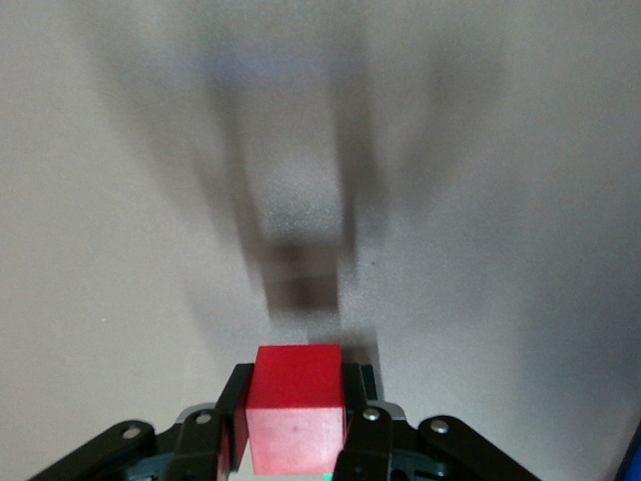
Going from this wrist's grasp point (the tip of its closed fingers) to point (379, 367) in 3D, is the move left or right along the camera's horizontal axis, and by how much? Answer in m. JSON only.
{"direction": "right", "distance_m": 0.042}

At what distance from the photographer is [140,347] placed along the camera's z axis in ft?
0.67

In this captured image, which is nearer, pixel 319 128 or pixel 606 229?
pixel 319 128

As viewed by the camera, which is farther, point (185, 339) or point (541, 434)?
point (541, 434)

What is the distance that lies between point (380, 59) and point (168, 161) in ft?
0.29

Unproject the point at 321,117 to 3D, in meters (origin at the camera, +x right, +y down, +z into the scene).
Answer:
(-0.001, -0.046, 0.143)

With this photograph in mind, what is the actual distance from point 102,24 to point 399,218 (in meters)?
0.13

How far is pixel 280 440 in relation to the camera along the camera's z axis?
139mm

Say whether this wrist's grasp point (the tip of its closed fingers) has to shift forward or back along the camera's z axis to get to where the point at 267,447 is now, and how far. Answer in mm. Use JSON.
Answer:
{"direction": "back", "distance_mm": 23}

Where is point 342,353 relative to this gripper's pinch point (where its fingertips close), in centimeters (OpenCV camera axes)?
(2.1, -0.1, 4.3)

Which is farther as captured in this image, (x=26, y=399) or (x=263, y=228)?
(x=26, y=399)

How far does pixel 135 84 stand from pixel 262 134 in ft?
0.15

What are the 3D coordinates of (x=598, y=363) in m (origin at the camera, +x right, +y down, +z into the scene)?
(0.153, 0.067, 0.213)

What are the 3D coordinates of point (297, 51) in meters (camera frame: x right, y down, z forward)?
(-0.008, -0.065, 0.131)

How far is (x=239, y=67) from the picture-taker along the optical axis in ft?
0.44

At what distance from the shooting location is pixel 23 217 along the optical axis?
0.536 feet

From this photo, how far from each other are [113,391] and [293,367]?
135 millimetres

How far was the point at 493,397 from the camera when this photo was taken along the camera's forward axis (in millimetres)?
228

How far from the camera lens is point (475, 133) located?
146 mm

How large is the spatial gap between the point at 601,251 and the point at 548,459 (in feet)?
0.57

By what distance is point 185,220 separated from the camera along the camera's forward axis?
0.540ft

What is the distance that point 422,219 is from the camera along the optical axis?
0.542ft

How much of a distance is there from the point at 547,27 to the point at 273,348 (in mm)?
154

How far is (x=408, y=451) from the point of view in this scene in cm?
10.6

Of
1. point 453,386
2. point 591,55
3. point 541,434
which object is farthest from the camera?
point 541,434

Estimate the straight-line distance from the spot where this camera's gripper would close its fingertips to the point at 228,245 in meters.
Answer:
0.07

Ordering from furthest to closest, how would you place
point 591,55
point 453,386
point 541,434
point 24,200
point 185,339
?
point 541,434, point 453,386, point 185,339, point 24,200, point 591,55
